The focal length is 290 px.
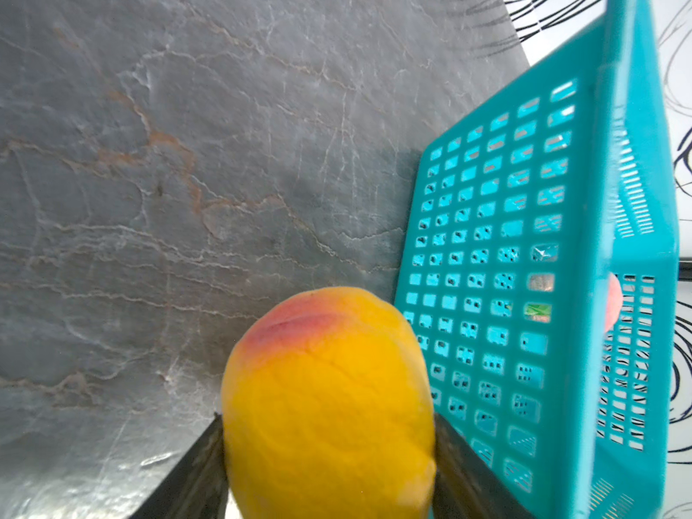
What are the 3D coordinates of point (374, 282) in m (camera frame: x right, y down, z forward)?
(0.017, 0.013, 0.180)

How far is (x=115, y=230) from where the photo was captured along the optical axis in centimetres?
9.5

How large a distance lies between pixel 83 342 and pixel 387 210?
0.158 meters

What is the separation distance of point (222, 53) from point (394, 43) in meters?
0.117

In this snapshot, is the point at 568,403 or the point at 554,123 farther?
the point at 554,123

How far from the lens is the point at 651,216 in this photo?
0.279 m

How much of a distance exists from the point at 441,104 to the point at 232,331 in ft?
0.680

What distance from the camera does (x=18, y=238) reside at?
0.261 feet

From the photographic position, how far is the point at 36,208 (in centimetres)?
8.2

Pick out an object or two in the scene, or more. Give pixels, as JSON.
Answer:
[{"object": "yellow peach", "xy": [327, 395]}]

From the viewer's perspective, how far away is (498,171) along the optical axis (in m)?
0.134

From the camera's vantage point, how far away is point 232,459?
0.246 feet

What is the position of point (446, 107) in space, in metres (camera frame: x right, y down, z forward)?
(0.076, -0.108, 0.228)

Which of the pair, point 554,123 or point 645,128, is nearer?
point 554,123

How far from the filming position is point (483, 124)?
15.0 cm

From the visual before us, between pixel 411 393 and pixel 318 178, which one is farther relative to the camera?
pixel 318 178

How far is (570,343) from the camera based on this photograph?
0.289 ft

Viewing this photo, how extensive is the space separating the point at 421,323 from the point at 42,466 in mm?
158
